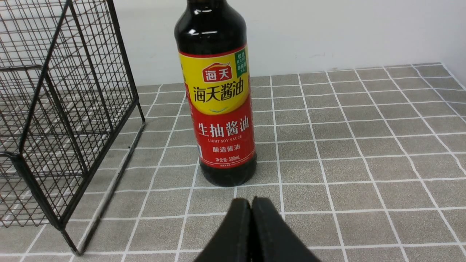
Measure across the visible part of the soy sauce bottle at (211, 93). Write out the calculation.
Actual size ≈ 5.9 cm
Edge pixels: (186, 95), (250, 90)
Size in the image = √((250 − 186)² + (95 − 90)²) = 64 px
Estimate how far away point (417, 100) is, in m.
0.497
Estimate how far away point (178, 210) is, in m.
0.361
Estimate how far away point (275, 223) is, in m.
0.094
